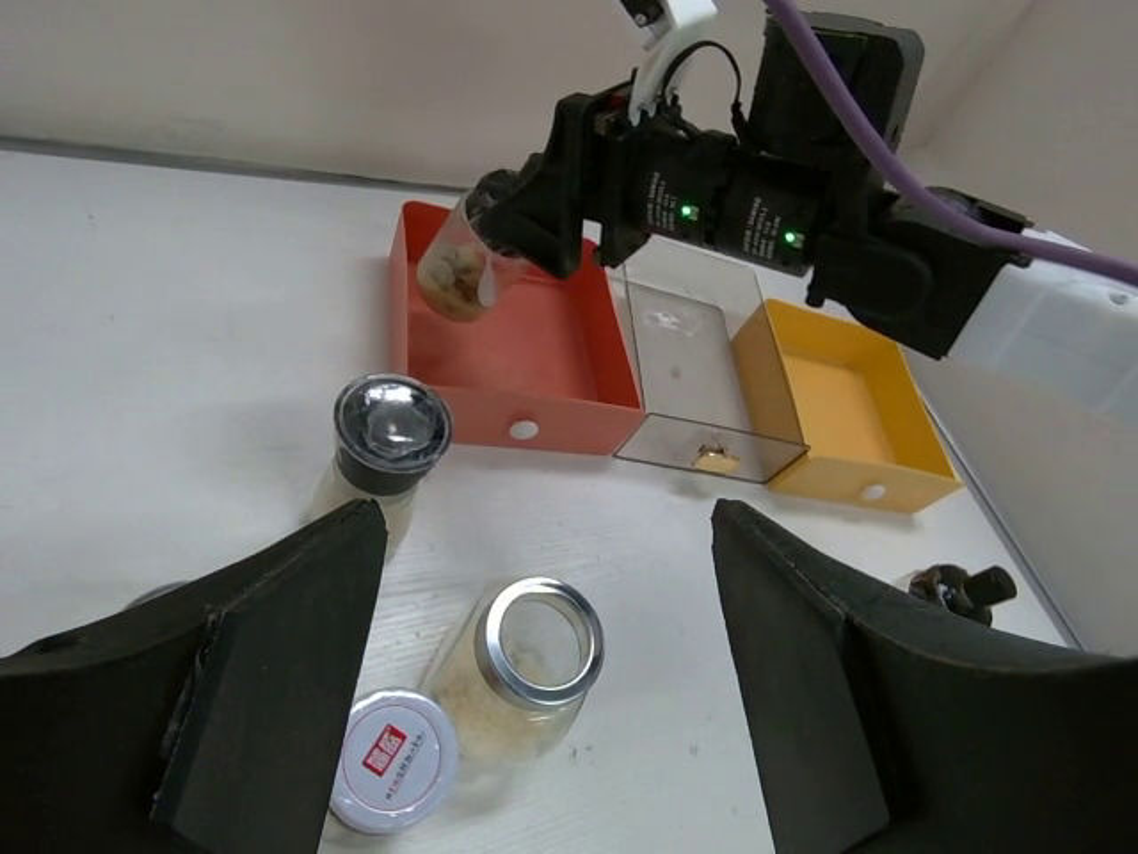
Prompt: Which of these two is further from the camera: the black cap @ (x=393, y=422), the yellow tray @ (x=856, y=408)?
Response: The yellow tray is the more distant one.

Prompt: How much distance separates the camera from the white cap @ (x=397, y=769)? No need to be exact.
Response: 304 mm.

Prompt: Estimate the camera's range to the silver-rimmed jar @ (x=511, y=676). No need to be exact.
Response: 339 mm or so.

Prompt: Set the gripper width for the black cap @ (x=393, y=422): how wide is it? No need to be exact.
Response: About 58 mm, judging by the image.

